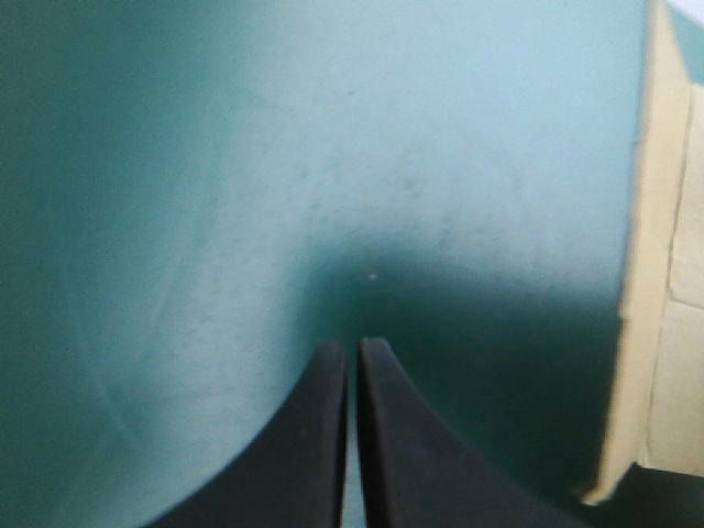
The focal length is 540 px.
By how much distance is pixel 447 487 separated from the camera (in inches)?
2.59

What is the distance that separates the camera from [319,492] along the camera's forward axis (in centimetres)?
6.5

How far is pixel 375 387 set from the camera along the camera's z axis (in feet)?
0.308

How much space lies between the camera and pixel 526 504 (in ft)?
0.205

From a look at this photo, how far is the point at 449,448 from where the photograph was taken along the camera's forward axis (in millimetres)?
77

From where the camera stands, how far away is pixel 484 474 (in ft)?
0.230

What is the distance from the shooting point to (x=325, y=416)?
0.085 metres

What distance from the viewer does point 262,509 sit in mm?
61
